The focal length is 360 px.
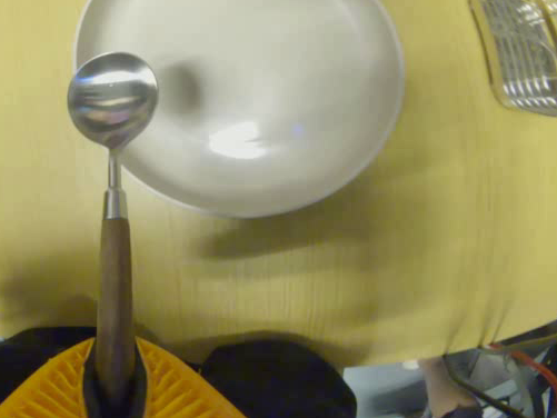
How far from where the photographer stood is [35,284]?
213 millimetres

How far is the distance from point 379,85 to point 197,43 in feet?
0.322

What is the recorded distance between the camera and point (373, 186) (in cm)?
20.2

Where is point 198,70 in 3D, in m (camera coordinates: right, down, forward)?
(-0.037, -0.084, 0.178)

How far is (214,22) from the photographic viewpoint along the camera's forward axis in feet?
0.558

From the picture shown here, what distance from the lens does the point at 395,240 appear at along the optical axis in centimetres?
20.6

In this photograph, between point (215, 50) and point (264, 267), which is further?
point (264, 267)

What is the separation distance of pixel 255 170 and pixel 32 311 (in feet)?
0.668

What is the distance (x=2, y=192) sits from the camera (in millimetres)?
196

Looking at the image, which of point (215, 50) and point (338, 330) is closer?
point (215, 50)

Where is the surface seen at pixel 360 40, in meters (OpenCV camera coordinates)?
(0.053, -0.097, 0.172)

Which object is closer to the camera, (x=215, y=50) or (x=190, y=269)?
(x=215, y=50)

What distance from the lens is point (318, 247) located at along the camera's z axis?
208mm

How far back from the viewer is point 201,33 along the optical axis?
0.563 ft

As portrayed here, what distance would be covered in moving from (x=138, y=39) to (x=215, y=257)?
0.487 ft

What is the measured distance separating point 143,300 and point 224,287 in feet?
0.174

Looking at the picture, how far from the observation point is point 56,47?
7.00 inches

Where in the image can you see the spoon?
(112, 159)
